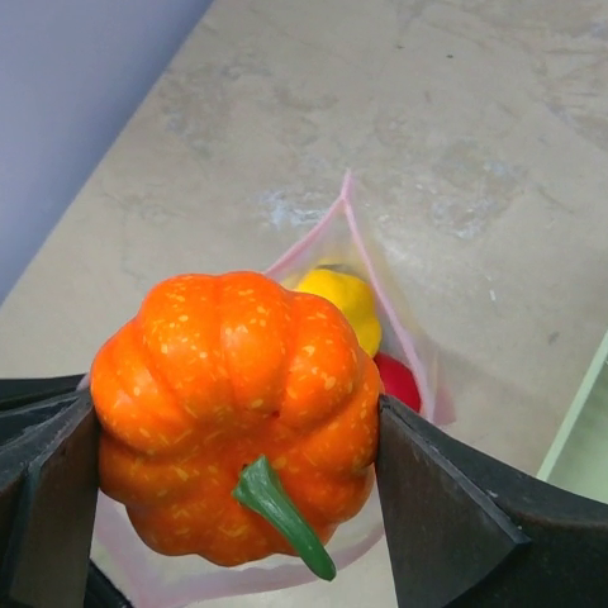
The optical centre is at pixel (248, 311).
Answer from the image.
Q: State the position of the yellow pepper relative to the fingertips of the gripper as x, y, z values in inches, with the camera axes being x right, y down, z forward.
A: (2.3, -1.5, 6.7)
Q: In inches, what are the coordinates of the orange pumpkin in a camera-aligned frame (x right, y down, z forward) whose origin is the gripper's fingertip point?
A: (0.0, -0.4, -0.9)
